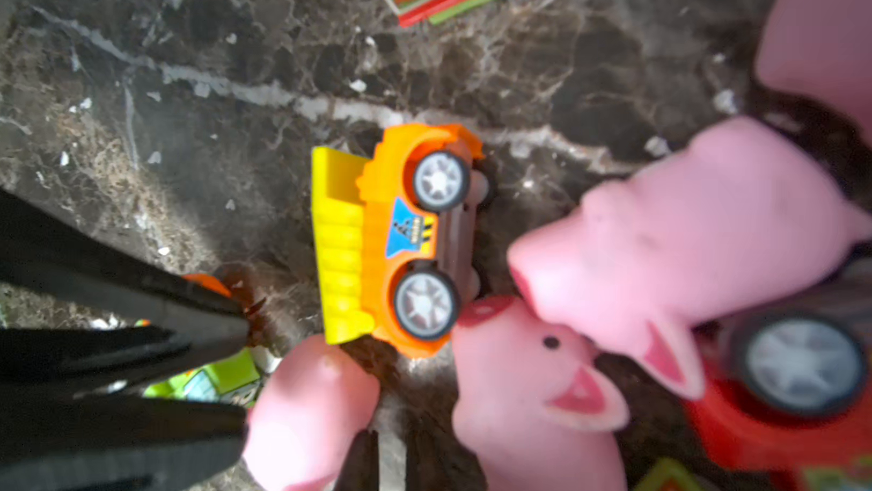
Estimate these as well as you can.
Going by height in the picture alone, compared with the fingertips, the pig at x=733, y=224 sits higher.
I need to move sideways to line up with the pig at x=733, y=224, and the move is 49 mm right.
